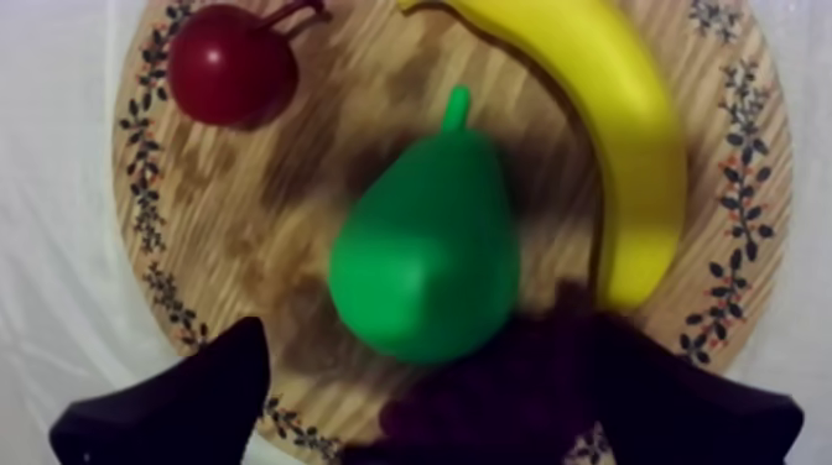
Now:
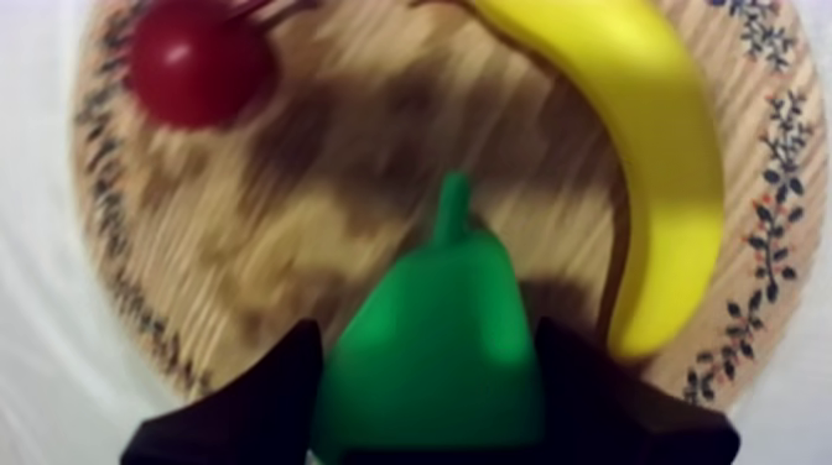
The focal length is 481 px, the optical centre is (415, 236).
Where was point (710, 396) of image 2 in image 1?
[704, 358]
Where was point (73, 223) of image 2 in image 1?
[111, 224]
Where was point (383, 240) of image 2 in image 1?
hidden
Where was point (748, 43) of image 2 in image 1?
[696, 21]
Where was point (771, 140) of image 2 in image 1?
[730, 105]
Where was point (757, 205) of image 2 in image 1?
[724, 168]
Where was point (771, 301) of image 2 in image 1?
[752, 259]
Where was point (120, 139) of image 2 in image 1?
[158, 141]
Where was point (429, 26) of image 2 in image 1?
[421, 29]
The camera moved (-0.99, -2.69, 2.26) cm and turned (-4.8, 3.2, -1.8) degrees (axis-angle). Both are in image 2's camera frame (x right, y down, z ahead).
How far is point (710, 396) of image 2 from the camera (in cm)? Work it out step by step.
Match in image 1: (704, 358)
Lens distortion: too large to triangulate
Depth by eye ≈ 17.3 cm
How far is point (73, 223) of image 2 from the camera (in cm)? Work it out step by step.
Match in image 1: (111, 224)
Lens distortion: too large to triangulate
Depth by eye ≈ 21.5 cm
